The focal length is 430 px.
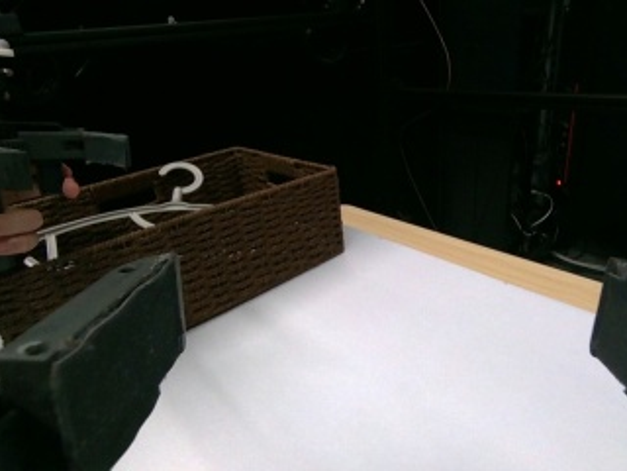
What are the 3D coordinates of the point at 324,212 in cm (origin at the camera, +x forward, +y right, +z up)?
(54.5, 1.5, 2.9)

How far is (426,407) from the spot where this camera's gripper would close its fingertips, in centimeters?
26.8

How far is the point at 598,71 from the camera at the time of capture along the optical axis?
1.350 m

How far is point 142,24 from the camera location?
1063 mm

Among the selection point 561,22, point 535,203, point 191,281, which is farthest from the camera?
point 535,203

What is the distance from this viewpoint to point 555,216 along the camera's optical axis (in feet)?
5.432

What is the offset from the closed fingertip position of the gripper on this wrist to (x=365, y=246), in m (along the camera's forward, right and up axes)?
(0.481, 0.056, -0.009)

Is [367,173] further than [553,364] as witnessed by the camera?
Yes

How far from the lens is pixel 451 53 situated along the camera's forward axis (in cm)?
138.4

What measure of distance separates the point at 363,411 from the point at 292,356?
97mm

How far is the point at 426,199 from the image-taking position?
5.434 feet

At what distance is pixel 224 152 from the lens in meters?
0.726

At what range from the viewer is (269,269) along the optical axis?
51.0cm

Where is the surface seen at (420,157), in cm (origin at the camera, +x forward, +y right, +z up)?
(157.8, 40.3, 29.1)

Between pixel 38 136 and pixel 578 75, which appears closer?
pixel 38 136

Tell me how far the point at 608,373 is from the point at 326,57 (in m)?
1.205

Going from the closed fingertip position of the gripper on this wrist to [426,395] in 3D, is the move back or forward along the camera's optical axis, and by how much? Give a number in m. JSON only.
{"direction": "forward", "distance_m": 0.233}

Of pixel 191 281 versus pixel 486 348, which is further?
pixel 191 281

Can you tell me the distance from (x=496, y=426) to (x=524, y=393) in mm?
43

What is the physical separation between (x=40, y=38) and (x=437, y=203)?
4.296 ft

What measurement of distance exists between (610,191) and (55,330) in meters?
1.703

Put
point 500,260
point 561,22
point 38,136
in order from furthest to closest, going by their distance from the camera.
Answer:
point 561,22
point 500,260
point 38,136

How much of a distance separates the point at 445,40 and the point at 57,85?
3.694 ft

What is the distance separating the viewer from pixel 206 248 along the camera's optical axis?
0.454 meters

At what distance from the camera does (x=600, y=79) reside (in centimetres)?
135.1

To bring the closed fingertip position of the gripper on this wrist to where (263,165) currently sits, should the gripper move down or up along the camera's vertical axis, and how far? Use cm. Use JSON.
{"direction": "up", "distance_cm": 11.7}

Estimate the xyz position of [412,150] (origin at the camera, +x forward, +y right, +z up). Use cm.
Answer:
(154.5, 36.5, 31.3)
